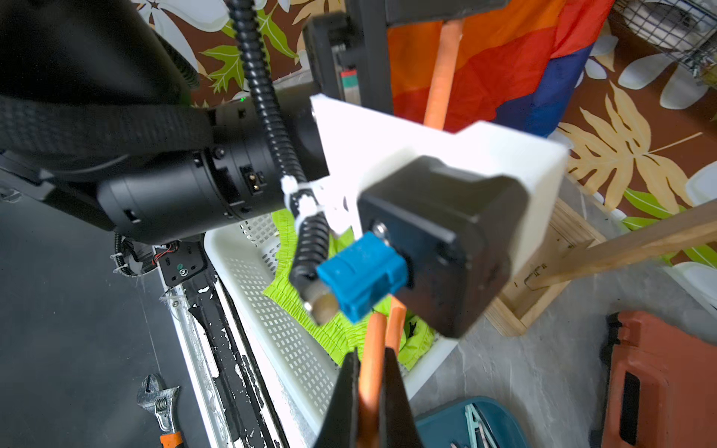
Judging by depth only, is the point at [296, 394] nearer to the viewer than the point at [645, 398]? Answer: Yes
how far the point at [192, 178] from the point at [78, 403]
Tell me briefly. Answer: The distance is about 521 millimetres.
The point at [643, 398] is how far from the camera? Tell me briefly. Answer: Around 361 millimetres.
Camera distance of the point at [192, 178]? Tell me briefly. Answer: Its depth is about 116 millimetres.
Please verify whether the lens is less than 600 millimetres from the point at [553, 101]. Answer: Yes
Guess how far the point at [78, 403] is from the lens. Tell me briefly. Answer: Somewhere near 384 millimetres.
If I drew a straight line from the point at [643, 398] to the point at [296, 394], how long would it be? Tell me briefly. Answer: The distance is about 492 millimetres.
